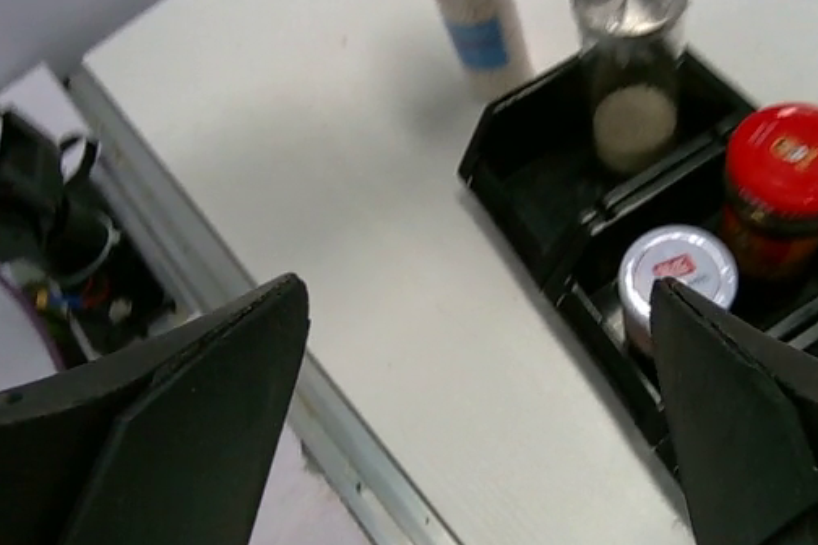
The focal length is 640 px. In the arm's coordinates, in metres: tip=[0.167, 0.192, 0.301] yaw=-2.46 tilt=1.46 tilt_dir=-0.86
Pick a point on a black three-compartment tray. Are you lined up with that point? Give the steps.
Black three-compartment tray: at (542, 179)
Where the gripper would land if lowered vertically: (590, 494)
Error right in the image ≈ -0.023 m
Error up in the image ≈ 0.231 m
Image right, in the arm's axes = (cos(yaw), sin(yaw)) = (cos(-2.46), sin(-2.46)) = (-0.777, -0.630)
Image up, in the arm's axes = (-sin(yaw), cos(yaw)) = (0.630, -0.777)
Move = error right × image right + error up × image up = -0.023 × (-0.777, -0.630) + 0.231 × (0.630, -0.777) = (0.163, -0.165) m
Target = tip + move = (0.167, 0.192) + (0.163, -0.165) = (0.330, 0.027) m
Distance to move = √(0.163² + (-0.165)²) = 0.232 m
Lined up (within 0.02 m)? 0.232 ≥ 0.02, so no
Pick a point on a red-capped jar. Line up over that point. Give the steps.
Red-capped jar: at (794, 161)
Where the gripper would land if lowered vertically: (590, 494)
Error right in the image ≈ 0.122 m
Error up in the image ≈ 0.128 m
Image right, in the arm's axes = (cos(yaw), sin(yaw)) = (cos(-2.46), sin(-2.46)) = (-0.777, -0.630)
Image up, in the arm's axes = (-sin(yaw), cos(yaw)) = (0.630, -0.777)
Move = error right × image right + error up × image up = 0.122 × (-0.777, -0.630) + 0.128 × (0.630, -0.777) = (-0.014, -0.176) m
Target = tip + move = (0.167, 0.192) + (-0.014, -0.176) = (0.153, 0.016) m
Distance to move = √((-0.014)² + (-0.176)²) = 0.177 m
Lined up already (within 0.02 m)? 0.177 ≥ 0.02, so no
